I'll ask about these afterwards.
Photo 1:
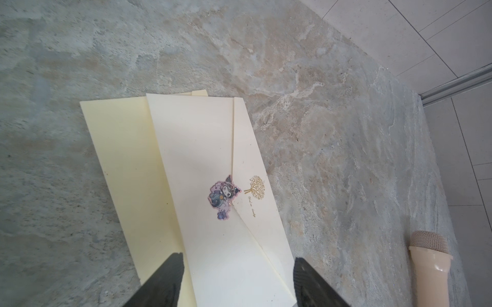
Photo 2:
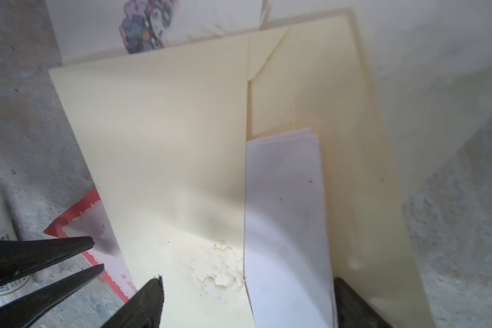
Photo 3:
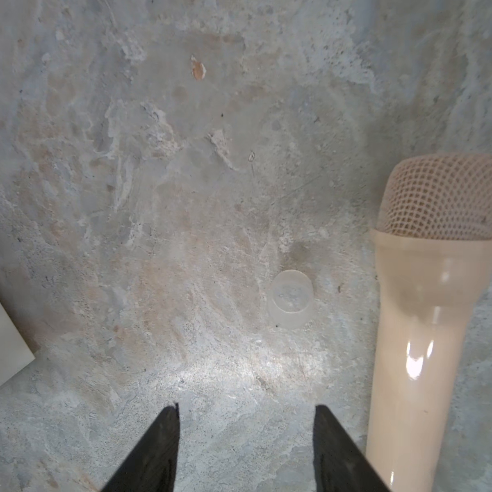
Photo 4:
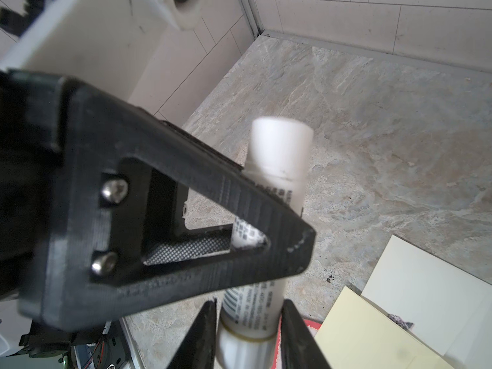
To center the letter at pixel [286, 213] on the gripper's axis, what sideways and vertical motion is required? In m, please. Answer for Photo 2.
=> Roughly 0.023 m right and 0.027 m up.
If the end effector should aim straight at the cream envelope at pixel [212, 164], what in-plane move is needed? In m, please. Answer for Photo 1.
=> Slide 0.023 m left and 0.008 m up.
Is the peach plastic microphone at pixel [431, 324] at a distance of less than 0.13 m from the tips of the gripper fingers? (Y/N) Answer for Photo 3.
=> Y
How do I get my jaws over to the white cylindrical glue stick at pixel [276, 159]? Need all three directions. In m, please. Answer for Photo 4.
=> You'd move 0.013 m right, 0.061 m up and 0.012 m forward.
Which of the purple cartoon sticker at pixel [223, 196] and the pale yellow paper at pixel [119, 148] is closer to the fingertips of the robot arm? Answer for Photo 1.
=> The purple cartoon sticker is closer.
